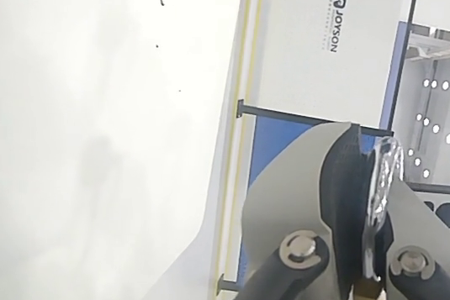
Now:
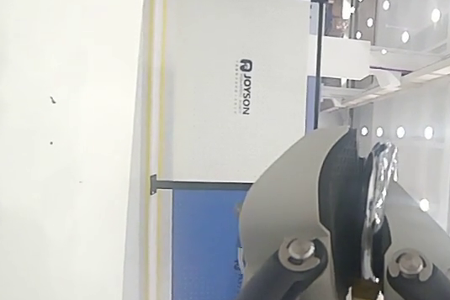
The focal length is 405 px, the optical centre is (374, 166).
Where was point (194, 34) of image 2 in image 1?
out of view
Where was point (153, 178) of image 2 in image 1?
[240, 103]
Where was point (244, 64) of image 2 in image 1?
[338, 0]
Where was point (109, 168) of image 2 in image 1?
[207, 85]
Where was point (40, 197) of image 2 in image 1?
[144, 104]
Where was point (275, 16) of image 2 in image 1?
out of view
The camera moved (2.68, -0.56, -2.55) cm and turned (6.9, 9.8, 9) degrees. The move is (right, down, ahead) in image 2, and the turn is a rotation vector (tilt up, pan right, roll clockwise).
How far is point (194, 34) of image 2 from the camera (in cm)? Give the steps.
In image 1: out of view, so can't triangulate
Depth by eye ≈ 276.4 cm
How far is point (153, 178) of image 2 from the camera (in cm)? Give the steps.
In image 1: (240, 103)
Lens distortion: small
Without the rotation = (240, 103) rotated by (-6.9, -9.8, -9) degrees = (154, 178)
Disparity in x = 154 - 153 = 1 px, too small to triangulate
Depth by eye ≈ 286.5 cm
